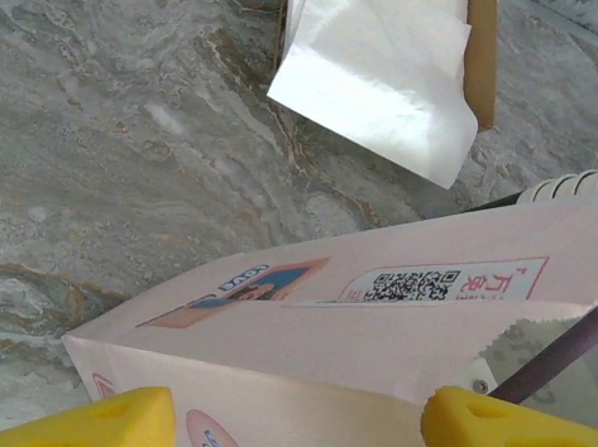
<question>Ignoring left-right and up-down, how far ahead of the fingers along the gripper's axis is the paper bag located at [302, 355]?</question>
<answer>Around 0.036 metres.</answer>
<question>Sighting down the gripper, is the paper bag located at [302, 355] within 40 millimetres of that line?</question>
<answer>Yes.</answer>
